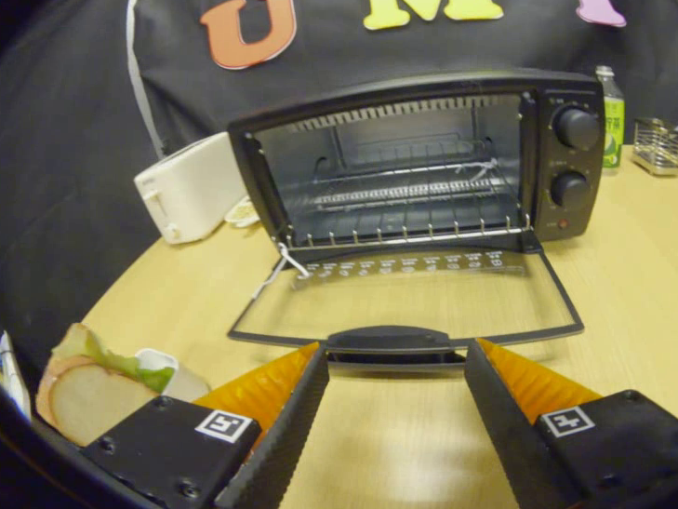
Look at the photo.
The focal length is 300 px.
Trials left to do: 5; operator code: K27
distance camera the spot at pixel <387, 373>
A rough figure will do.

approximately 20 cm

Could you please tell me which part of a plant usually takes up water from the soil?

The roots usually take up water from the soil.

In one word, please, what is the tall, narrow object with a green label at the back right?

Bottle

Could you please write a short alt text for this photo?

A two-fingered gripper faces a black toaster oven with its glass door open.

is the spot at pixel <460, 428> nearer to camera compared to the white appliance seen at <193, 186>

yes

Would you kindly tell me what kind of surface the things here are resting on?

They are resting on a light wood-coloured tabletop.

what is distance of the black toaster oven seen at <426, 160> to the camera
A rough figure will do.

approximately 42 cm

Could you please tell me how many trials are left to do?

There are 5 trials left to do.

